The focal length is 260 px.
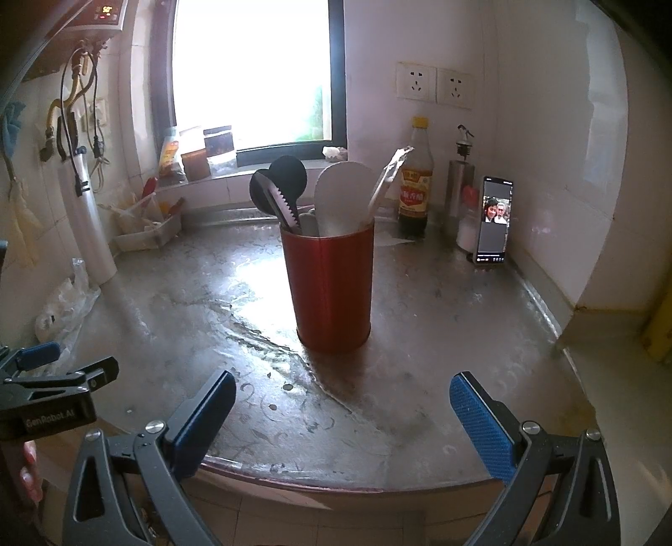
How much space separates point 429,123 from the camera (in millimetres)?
448

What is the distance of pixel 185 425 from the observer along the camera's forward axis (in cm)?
6.9

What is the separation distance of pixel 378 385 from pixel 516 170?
0.480 metres

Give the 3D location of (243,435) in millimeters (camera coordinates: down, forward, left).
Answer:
(135, 209, 91)

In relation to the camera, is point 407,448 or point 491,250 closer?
point 407,448

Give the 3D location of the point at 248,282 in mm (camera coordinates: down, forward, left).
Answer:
(-18, 408, 148)

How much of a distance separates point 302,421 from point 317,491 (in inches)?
2.81

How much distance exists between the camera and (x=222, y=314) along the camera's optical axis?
0.348 m

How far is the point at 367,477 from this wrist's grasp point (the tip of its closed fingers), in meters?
0.131

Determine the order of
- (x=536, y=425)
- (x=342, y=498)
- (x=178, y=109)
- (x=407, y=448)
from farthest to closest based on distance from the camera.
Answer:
(x=178, y=109) → (x=407, y=448) → (x=342, y=498) → (x=536, y=425)

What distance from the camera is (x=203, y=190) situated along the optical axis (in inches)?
22.98

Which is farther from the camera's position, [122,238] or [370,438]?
[122,238]

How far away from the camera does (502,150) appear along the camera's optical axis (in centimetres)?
42.2

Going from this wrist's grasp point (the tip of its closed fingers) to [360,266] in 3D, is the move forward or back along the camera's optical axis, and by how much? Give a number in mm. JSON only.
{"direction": "forward", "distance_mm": 107}

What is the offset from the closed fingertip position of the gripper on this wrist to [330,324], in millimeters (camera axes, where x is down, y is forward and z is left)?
(-5, 136, 11)

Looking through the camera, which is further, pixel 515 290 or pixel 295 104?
pixel 295 104

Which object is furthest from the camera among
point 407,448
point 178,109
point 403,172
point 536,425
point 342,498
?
point 178,109

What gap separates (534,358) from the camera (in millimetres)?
266

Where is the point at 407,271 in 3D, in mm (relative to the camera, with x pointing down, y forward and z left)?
(-37, 427, -113)

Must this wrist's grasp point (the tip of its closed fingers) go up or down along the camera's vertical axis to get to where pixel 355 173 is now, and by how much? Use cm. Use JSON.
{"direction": "up", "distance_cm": 15.7}

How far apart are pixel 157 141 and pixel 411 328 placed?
88.7 cm

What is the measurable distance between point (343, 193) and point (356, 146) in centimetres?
34.9

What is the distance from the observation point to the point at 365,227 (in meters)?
0.225

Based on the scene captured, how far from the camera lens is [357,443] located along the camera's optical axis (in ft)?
0.677

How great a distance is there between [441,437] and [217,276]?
416 mm

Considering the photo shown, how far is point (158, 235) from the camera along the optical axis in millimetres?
518

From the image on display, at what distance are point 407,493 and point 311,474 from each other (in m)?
0.084
